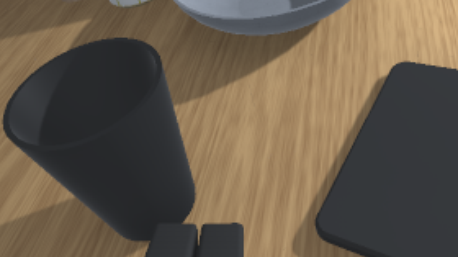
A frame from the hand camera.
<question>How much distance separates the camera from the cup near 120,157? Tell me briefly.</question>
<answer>Roughly 206 mm.</answer>
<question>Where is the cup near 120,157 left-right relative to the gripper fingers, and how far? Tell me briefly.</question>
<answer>Should be 46 mm to the left.</answer>
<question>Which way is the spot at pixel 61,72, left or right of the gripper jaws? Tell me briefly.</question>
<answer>Pretty sure it's left.</answer>
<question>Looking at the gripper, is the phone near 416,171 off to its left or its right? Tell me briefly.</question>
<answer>My answer: right.</answer>
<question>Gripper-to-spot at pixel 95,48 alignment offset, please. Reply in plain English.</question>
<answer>Needs 71 mm to the left and 23 mm up to point at the spot at pixel 95,48.</answer>
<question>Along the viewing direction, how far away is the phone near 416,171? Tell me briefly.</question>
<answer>Somewhere near 251 mm.</answer>
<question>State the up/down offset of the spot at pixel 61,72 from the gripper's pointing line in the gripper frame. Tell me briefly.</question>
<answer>Moving 10 mm up aligns it.</answer>
